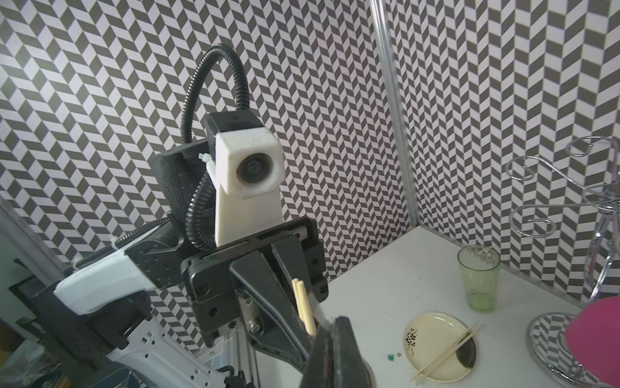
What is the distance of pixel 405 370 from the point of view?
0.49m

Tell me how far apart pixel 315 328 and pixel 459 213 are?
2.416 ft

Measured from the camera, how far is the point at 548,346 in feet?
1.40

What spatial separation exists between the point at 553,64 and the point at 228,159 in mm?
551

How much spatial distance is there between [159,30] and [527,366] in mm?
1001

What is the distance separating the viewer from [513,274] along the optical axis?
60.0cm

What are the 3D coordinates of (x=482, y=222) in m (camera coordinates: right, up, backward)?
(0.485, -0.075, -0.628)

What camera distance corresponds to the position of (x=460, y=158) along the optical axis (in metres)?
0.61

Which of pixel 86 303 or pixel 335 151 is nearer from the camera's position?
pixel 86 303

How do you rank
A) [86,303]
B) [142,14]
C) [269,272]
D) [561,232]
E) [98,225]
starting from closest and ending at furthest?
[269,272] → [86,303] → [561,232] → [142,14] → [98,225]

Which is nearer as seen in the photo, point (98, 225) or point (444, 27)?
point (444, 27)

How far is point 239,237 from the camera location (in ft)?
0.56

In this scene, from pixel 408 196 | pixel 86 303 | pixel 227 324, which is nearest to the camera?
pixel 227 324

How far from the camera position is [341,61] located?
0.68m

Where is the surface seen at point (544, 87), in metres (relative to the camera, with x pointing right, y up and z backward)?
(0.418, 0.180, -0.395)

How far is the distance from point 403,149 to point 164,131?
2.361 feet

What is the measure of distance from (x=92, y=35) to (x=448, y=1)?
2.440 feet

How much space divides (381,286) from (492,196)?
1.269 ft

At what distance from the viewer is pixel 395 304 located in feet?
2.11

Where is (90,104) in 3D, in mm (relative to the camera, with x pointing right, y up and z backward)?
(-469, 178, -524)

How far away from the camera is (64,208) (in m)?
0.55

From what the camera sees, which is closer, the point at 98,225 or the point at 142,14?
the point at 142,14

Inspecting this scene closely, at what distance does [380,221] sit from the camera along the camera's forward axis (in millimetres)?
874
